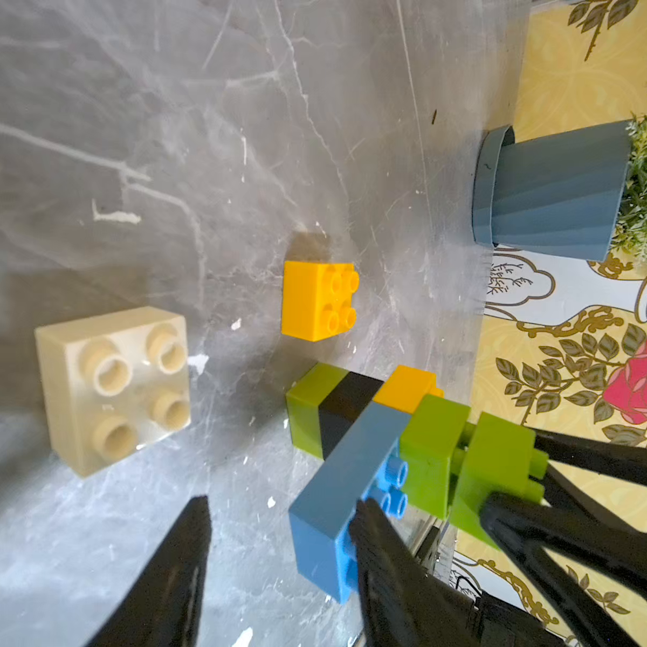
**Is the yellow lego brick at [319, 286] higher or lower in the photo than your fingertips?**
higher

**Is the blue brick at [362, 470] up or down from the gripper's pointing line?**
down

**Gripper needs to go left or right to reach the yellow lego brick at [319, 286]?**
right

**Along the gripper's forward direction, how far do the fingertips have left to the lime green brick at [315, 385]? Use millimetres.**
86 millimetres

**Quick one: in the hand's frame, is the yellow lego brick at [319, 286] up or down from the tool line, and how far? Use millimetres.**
30 millimetres up

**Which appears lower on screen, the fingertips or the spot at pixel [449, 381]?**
the fingertips

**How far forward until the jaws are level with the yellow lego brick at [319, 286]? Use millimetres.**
79 millimetres

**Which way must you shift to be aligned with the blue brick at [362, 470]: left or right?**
right

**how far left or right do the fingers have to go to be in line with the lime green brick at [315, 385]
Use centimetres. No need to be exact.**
2 centimetres to the right

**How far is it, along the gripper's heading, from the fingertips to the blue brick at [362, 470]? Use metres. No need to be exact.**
0.03 metres

